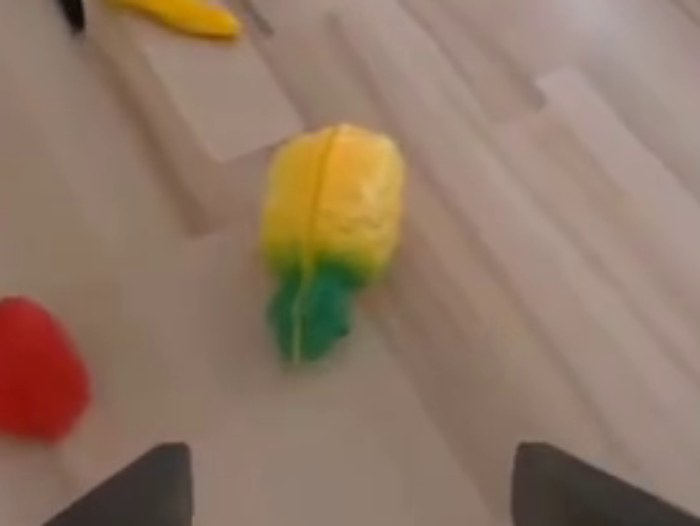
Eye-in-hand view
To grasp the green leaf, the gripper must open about 1.0 inches.
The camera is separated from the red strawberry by 9.6 inches.
